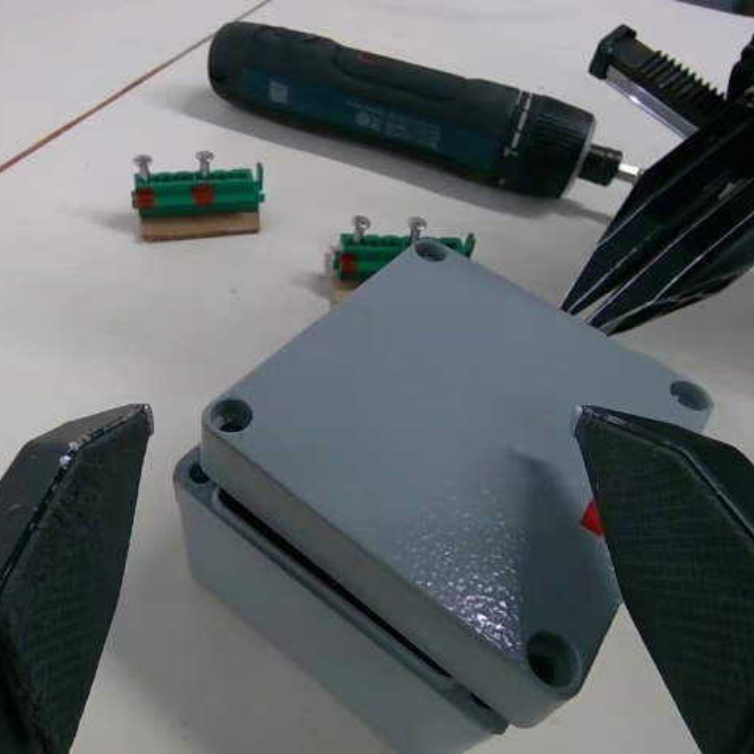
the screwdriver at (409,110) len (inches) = 7
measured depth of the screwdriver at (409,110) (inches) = 10
